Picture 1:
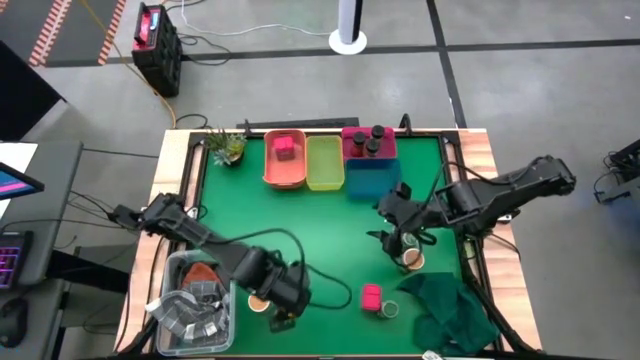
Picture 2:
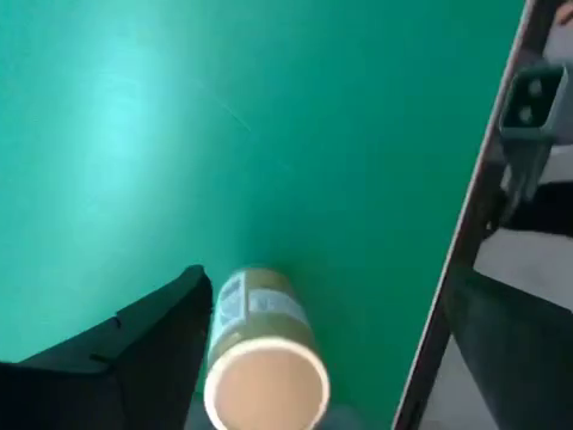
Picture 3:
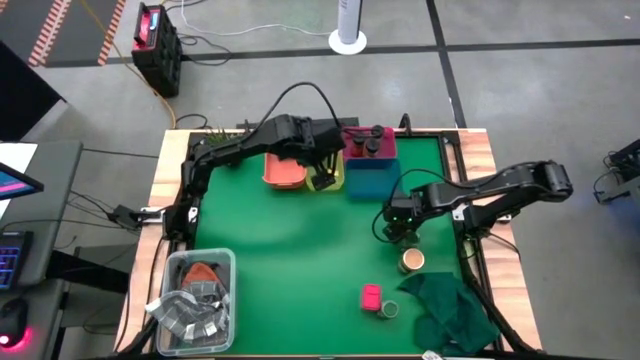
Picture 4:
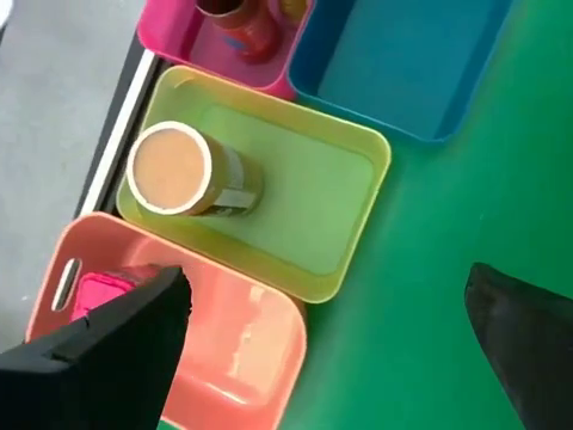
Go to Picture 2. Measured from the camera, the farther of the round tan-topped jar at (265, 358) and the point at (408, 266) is the point at (408, 266).
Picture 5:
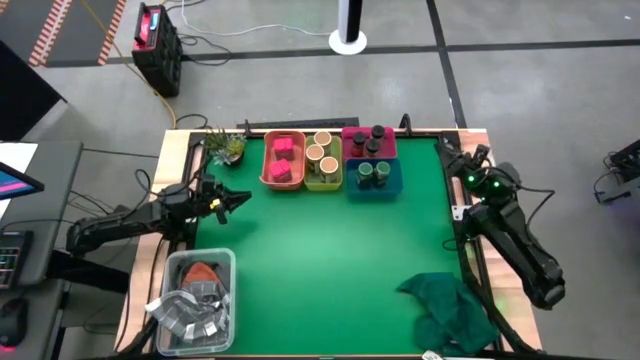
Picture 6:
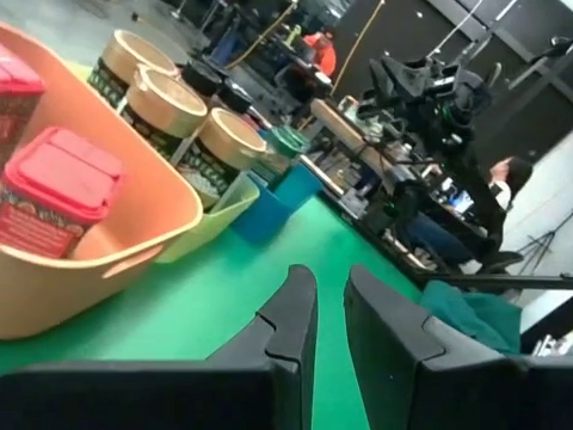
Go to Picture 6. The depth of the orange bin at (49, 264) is 18 cm.
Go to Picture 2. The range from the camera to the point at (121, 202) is 26 cm.
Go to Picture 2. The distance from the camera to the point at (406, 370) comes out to 32 cm.
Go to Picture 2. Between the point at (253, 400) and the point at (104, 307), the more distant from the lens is the point at (104, 307).
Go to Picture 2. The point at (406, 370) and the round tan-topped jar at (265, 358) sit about 19 cm from each other.
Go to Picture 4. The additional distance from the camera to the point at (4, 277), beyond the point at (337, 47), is 112 cm.
